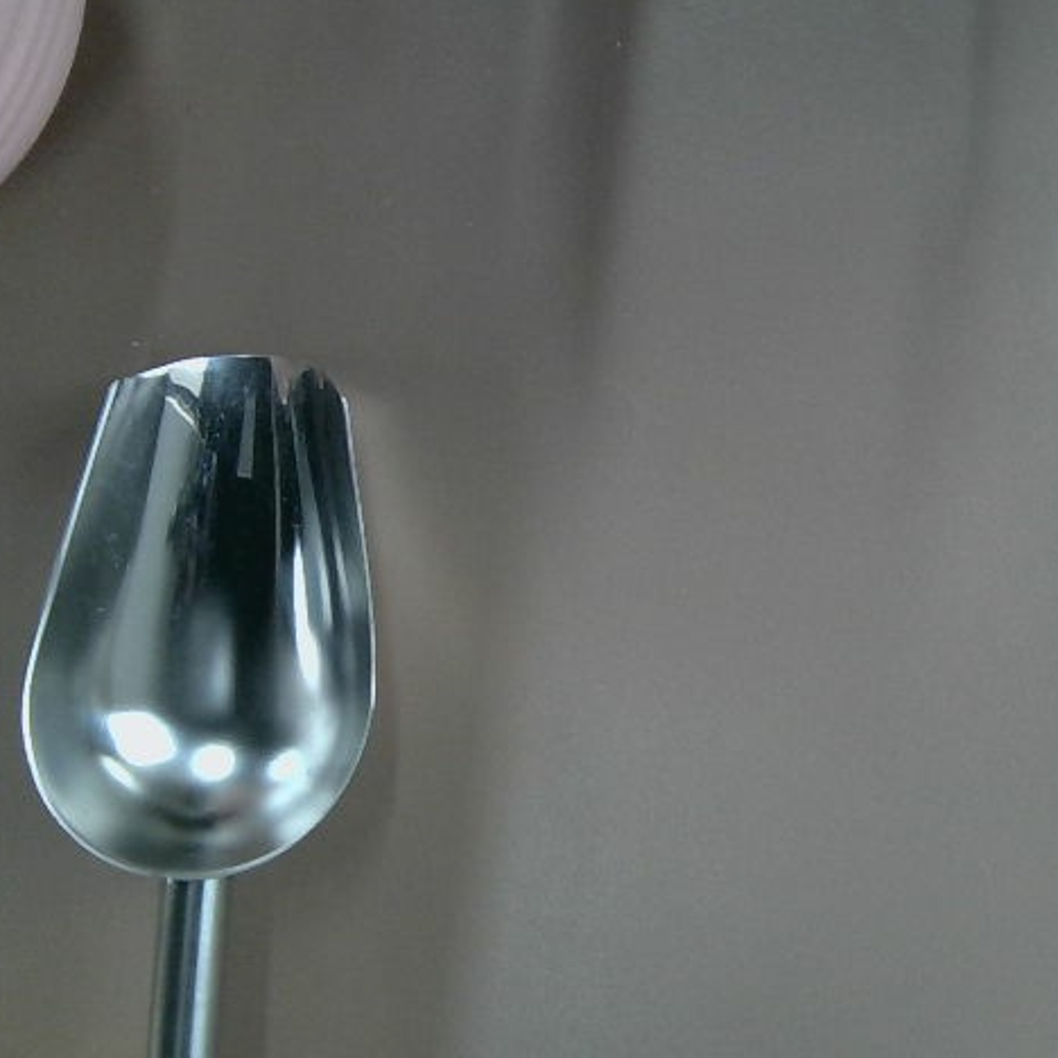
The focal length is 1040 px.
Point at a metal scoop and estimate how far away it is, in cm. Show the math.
Position in the image: (202, 690)
Edges: (32, 659), (360, 747)
Apparent size = √((360 − 32)² + (747 − 659)²) = 340 px
Real size ≈ 9.2 cm
Depth = focal length × real size ÷ apparent size = 1040 × 9.2 ÷ 340 = 28.1 cm
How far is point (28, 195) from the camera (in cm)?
31.2
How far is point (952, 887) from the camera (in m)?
0.317
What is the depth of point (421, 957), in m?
0.322
